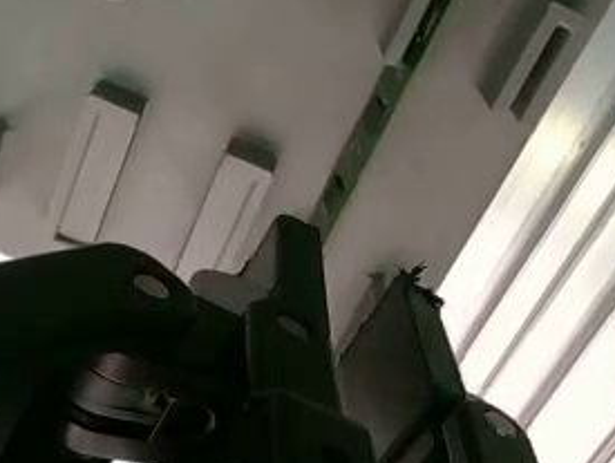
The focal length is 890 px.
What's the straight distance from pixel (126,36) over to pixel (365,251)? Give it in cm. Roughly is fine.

Roughly 11 centimetres in a straight line.

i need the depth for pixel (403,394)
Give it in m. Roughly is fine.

I'd estimate 0.13 metres.

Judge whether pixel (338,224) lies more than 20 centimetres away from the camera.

yes

